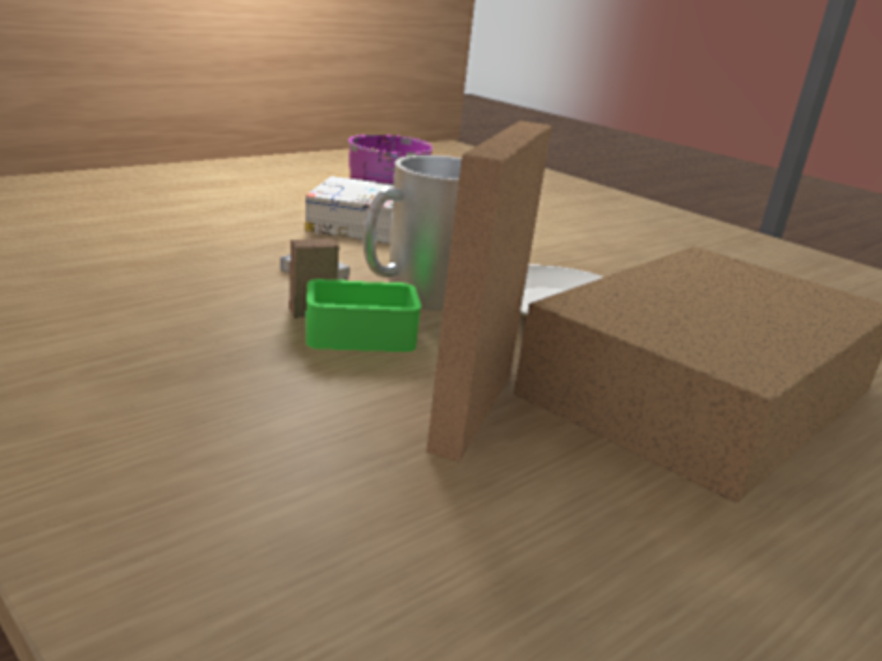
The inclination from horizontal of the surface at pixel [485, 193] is 90 degrees.
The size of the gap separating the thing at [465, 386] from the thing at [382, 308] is 54 mm.
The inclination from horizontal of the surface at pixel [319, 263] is 90 degrees.
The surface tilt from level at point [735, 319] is 0 degrees.
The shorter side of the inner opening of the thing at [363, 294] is 46 mm.
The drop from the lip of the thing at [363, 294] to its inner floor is 29 mm.
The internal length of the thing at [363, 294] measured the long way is 73 mm.
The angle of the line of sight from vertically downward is 67 degrees.
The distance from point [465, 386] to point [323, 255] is 218 mm.
